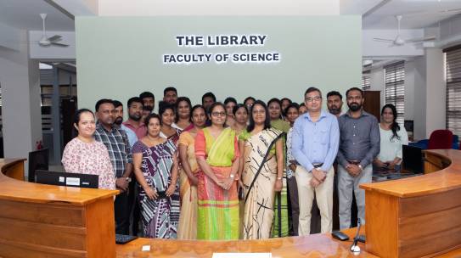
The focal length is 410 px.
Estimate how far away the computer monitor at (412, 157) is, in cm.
425.0
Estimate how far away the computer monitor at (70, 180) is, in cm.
210.5
